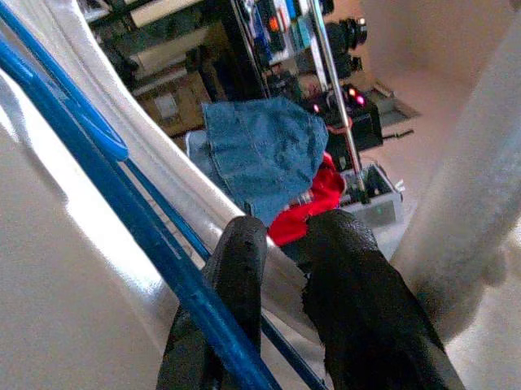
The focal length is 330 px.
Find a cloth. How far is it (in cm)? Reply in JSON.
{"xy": [259, 148], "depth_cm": 91.0}
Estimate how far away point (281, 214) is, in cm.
86.9
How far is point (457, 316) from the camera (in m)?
0.07
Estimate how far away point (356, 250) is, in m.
0.07
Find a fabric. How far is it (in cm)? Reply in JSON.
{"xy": [288, 227], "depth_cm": 86.0}
